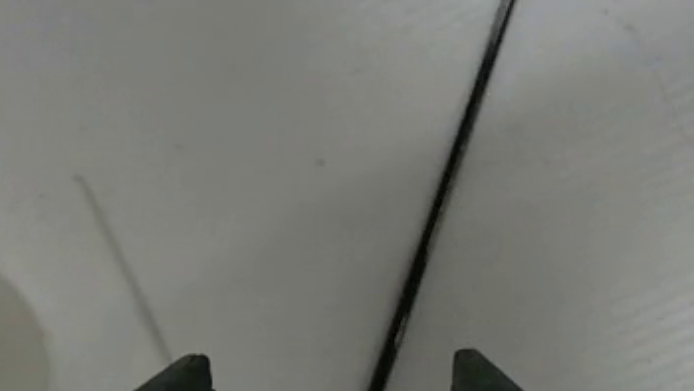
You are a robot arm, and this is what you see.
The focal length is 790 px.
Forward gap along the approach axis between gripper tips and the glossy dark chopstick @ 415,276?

75 mm

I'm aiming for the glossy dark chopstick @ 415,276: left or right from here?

Right

